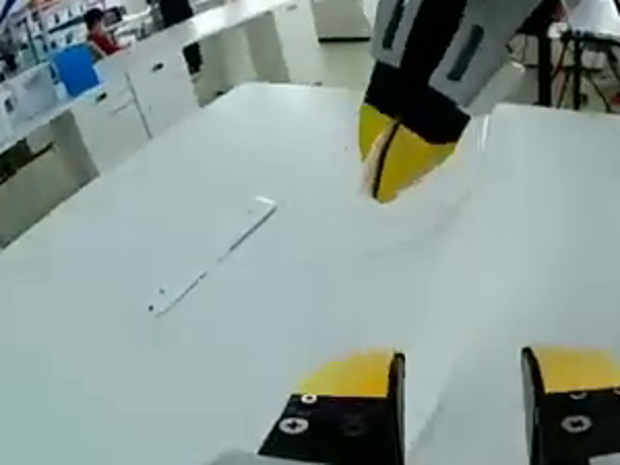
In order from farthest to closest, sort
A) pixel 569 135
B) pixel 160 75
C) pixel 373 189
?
pixel 160 75
pixel 569 135
pixel 373 189

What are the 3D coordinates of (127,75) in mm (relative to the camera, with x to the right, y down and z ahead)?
(-1105, -799, 2258)

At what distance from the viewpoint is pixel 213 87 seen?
355.5 centimetres

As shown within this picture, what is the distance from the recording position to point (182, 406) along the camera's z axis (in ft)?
1.531

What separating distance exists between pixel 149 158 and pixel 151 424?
2.417ft

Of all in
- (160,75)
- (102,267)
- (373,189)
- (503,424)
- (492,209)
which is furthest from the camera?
(160,75)

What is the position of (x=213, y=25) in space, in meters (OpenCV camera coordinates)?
(-0.740, -1.335, 2.742)

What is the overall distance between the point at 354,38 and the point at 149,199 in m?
3.702

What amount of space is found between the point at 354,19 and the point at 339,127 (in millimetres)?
3423

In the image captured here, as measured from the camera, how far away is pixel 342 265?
574mm

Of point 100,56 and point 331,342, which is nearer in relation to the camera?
point 331,342

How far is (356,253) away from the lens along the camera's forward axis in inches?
22.93

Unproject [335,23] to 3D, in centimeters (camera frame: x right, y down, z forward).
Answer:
(16.8, -199.9, 394.0)

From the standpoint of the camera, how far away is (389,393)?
3.58 inches

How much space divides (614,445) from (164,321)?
23.37 inches

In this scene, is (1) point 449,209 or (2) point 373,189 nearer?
(2) point 373,189

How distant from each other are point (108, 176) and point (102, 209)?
16.7 cm

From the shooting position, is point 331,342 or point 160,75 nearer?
point 331,342

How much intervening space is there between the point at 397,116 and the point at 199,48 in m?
3.745

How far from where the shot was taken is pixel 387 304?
499 mm

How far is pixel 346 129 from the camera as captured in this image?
0.880 m

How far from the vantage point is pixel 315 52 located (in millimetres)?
3218

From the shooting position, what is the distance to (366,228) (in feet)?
2.029
